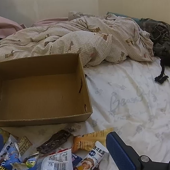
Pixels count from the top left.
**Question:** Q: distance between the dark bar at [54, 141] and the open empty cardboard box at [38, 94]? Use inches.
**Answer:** It's about 6.6 inches.

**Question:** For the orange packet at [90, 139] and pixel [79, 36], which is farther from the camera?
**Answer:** My answer is pixel [79, 36].

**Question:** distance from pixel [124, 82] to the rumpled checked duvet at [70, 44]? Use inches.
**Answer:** Just about 11.7 inches.

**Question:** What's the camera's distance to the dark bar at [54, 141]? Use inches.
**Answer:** Roughly 10.9 inches from the viewpoint.

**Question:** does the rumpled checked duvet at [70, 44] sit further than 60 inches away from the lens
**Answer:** no

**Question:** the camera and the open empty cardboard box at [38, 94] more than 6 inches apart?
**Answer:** yes

